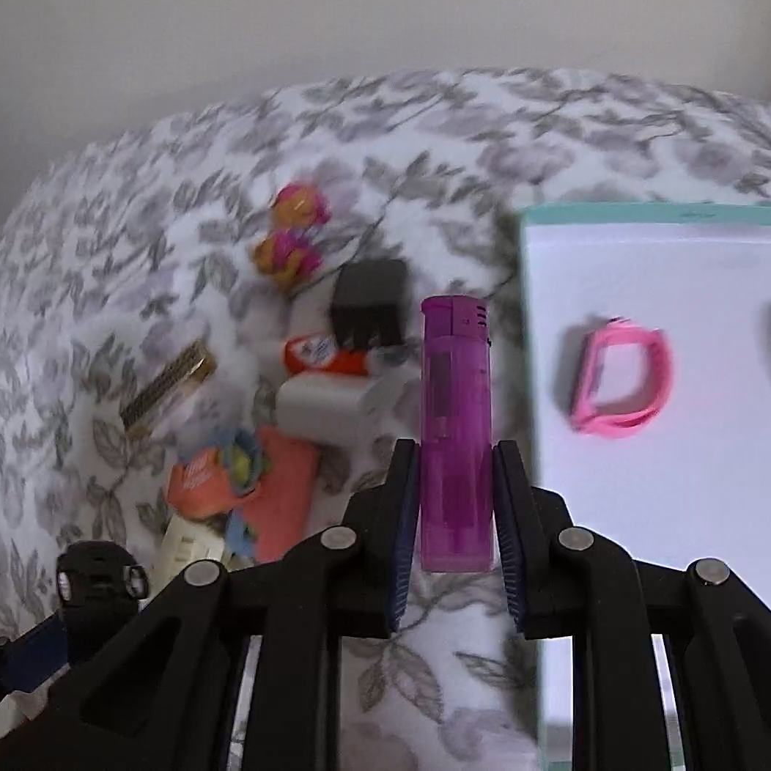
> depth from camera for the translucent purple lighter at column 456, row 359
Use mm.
The translucent purple lighter at column 456, row 359 has a depth from the camera of 125 mm.
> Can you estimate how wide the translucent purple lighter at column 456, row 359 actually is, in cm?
Measured across, the translucent purple lighter at column 456, row 359 comes to 2 cm.
